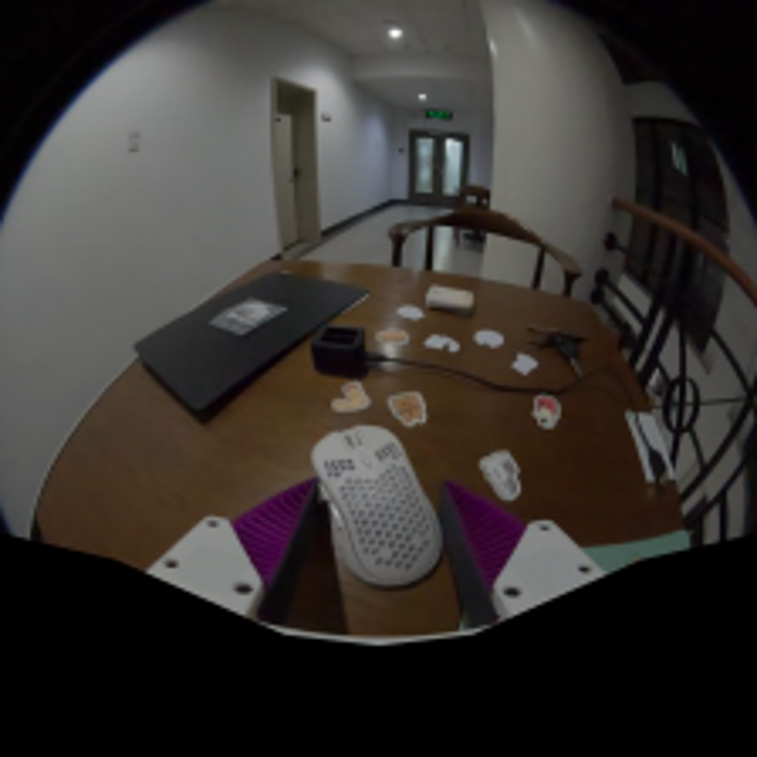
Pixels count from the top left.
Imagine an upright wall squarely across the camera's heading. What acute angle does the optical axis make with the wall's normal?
40°
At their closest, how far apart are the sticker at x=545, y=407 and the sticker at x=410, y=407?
11 cm
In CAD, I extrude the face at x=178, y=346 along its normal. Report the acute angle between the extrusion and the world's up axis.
3°
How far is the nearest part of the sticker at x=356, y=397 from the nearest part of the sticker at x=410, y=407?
2 cm
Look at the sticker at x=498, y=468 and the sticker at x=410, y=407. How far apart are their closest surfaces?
6 cm
